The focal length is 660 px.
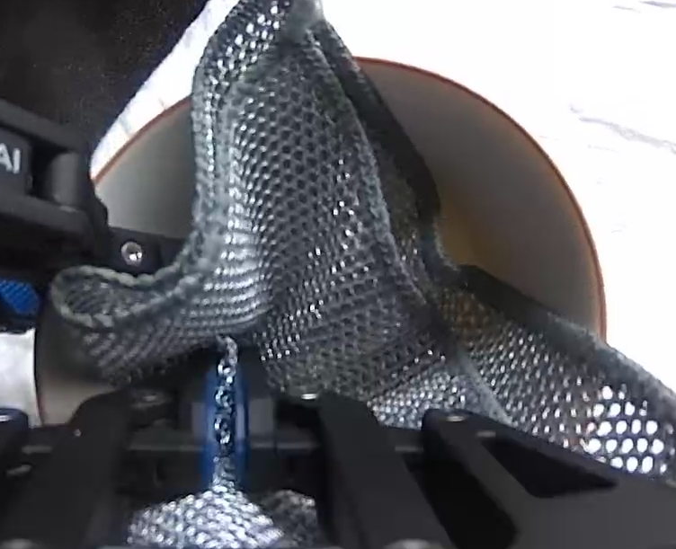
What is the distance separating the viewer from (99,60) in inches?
10.97

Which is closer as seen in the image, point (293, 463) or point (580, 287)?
point (293, 463)

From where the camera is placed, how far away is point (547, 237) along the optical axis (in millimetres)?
124

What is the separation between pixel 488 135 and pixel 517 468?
0.219ft

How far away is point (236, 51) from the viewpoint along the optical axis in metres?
0.113

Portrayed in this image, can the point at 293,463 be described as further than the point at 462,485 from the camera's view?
Yes

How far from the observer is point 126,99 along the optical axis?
26.1 centimetres

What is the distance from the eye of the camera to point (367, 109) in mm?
122

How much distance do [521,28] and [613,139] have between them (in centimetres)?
6.7

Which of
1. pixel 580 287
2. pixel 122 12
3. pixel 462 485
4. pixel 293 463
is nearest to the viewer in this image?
pixel 462 485

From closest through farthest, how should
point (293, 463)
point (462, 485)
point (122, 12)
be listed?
1. point (462, 485)
2. point (293, 463)
3. point (122, 12)

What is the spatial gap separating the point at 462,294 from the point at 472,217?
1.5 cm

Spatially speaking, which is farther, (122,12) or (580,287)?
(122,12)

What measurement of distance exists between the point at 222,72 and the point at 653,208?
0.497ft

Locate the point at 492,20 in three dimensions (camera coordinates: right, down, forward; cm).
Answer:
(6.6, -10.2, 25.8)

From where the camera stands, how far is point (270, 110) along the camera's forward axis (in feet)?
0.388

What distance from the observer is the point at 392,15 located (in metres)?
0.266

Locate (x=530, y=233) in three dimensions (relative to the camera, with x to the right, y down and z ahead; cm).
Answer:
(3.7, -0.7, 12.5)

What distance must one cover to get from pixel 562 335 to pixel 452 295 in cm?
2.3

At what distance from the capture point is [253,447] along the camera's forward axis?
98 millimetres

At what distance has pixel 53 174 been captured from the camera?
0.292ft

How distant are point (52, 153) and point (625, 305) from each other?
16.0 centimetres

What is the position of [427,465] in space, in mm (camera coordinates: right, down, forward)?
(12, 26, 87)
